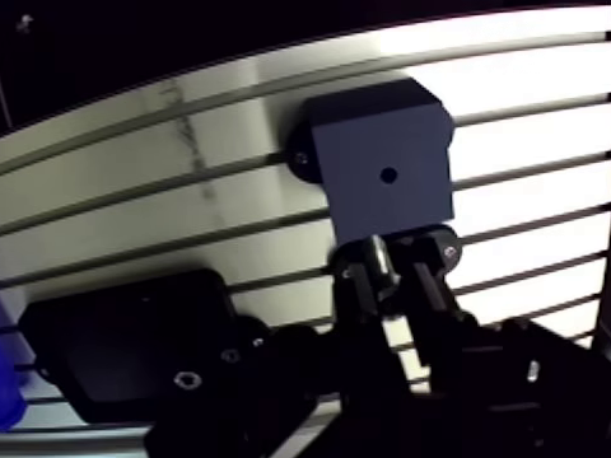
Input: Work out how far the spot at pixel (423, 89) is from the camera's viewpoint. [cm]
Output: 28.1 cm
Input: Say how far the spot at pixel (344, 191) is from the spot at pixel (125, 237). [cm]
Output: 18.6 cm
Input: What distance is the spot at pixel (589, 267) from the camera at? [cm]
Output: 40.0 cm
Input: For this image, is the camera closer to the spot at pixel (159, 235) or not, when compared with the spot at pixel (344, 191)?
Output: no
